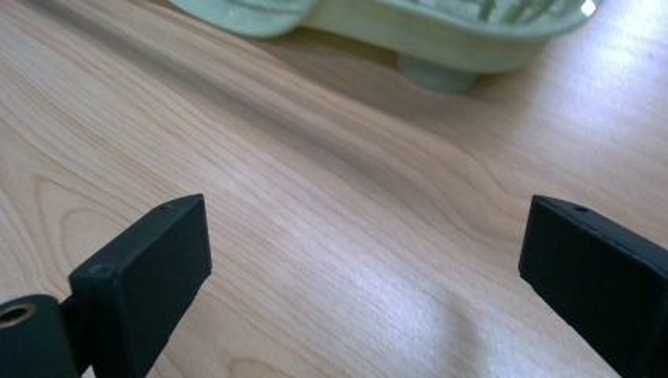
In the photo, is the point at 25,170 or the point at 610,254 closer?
the point at 610,254

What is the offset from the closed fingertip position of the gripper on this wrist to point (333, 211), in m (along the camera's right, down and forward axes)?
(-0.009, 0.003, 0.032)

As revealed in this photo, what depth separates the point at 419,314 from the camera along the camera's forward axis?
121 millimetres

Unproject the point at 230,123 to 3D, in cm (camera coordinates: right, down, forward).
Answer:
(-5.2, -3.3, 17.5)

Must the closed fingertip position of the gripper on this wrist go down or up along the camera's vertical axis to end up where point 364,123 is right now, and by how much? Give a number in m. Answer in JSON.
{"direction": "up", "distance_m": 0.039}

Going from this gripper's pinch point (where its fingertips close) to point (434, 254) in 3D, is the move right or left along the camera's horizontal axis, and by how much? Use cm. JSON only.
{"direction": "right", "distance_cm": 3.0}

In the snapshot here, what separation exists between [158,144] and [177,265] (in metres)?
0.113

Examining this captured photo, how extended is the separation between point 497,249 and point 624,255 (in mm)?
70

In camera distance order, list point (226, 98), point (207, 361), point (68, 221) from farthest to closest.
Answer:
point (226, 98) > point (68, 221) > point (207, 361)

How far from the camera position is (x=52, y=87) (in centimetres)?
19.3

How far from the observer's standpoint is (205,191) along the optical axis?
5.96 inches

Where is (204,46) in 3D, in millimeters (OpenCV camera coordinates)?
(-81, -89, 213)

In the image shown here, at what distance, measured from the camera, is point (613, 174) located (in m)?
0.154

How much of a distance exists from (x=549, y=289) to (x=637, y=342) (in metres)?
0.022

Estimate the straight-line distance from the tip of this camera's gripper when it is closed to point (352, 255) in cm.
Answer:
2.9

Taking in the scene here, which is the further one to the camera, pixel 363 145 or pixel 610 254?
pixel 363 145

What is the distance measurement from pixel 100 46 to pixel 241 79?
0.102 metres

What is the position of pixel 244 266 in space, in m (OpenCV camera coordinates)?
(-0.034, 0.030, 0.132)

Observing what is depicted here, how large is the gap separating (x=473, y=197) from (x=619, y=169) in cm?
7.2

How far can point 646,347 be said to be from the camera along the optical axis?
6.2 centimetres

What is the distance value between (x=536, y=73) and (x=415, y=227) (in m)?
0.127

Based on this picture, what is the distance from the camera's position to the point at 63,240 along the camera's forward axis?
13.9 cm

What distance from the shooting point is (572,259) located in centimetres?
7.7

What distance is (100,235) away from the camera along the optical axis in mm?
140

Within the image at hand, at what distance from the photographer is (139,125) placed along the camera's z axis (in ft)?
0.575

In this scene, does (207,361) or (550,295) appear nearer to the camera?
(550,295)

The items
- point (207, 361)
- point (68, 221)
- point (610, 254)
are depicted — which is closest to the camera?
point (610, 254)
